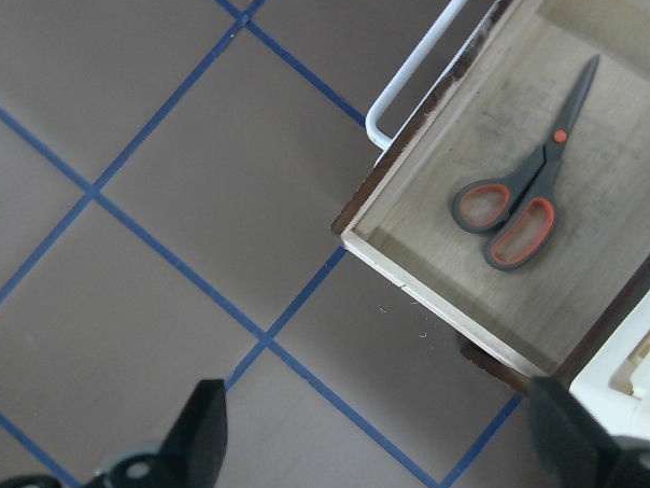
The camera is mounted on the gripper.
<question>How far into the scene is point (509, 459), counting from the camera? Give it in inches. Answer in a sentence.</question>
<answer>Point (509, 459) sits 19.9 inches from the camera.</answer>
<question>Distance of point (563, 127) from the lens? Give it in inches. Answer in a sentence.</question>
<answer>As far as I can tell, point (563, 127) is 15.8 inches from the camera.</answer>
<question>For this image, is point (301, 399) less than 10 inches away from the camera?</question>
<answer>No.</answer>
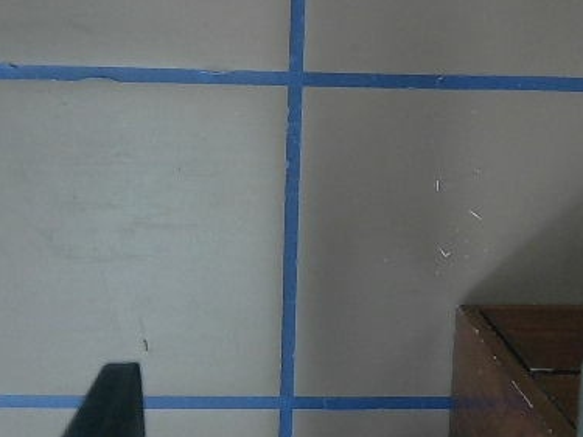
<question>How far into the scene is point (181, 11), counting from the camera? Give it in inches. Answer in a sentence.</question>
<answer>Point (181, 11) sits 18.9 inches from the camera.</answer>
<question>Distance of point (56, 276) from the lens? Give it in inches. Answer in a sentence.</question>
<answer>As far as I can tell, point (56, 276) is 20.4 inches from the camera.</answer>
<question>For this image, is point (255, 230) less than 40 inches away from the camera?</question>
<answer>Yes.</answer>
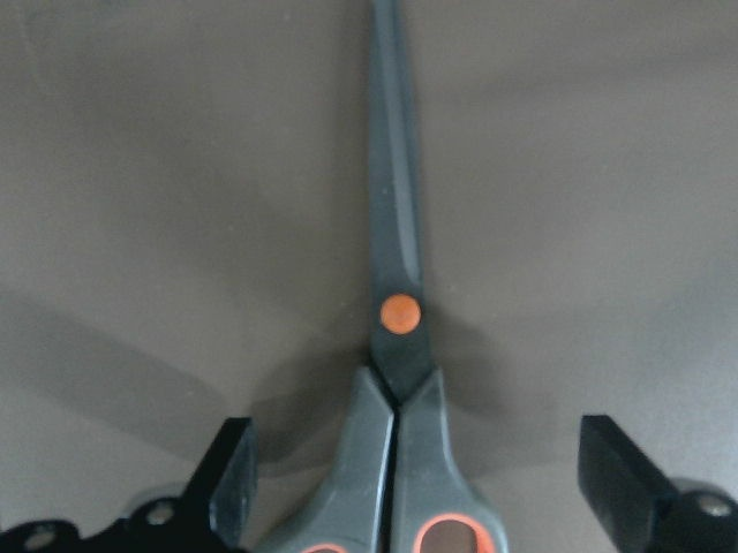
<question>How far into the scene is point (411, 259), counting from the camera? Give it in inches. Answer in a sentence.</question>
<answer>Point (411, 259) sits 5.7 inches from the camera.</answer>
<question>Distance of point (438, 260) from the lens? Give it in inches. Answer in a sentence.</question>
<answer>As far as I can tell, point (438, 260) is 5.8 inches from the camera.</answer>
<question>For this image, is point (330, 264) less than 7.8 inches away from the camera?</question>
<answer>Yes.</answer>
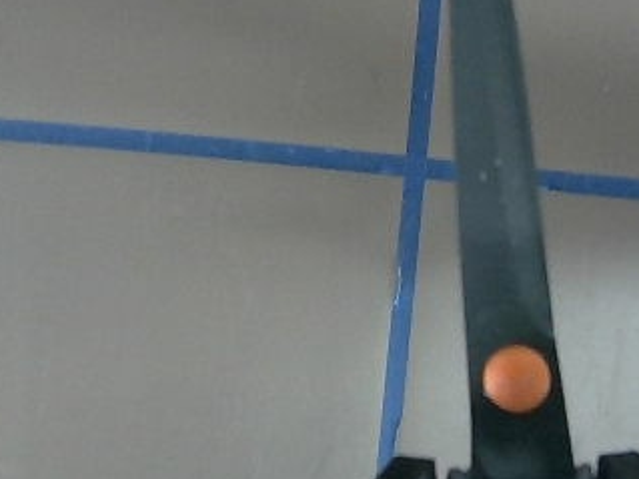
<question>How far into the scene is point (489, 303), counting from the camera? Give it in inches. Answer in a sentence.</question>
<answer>Point (489, 303) sits 5.7 inches from the camera.</answer>
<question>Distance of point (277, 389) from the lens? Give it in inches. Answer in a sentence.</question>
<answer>As far as I can tell, point (277, 389) is 17.5 inches from the camera.</answer>
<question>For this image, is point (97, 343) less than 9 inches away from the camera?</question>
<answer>No.</answer>
